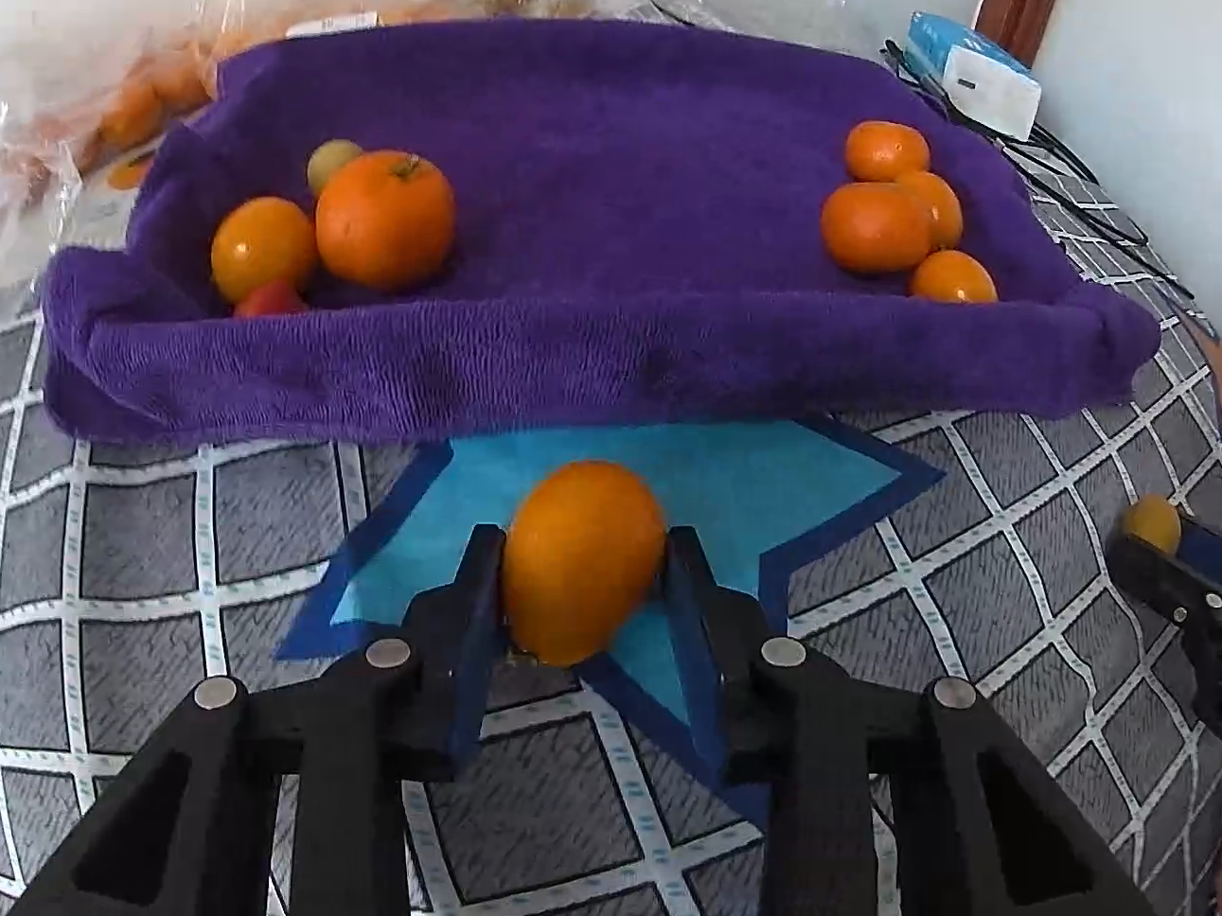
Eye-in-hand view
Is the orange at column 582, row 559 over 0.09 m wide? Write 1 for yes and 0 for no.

0

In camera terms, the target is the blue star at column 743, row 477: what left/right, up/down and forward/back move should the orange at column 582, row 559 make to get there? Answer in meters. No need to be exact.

right by 0.04 m, up by 0.01 m, forward by 0.04 m

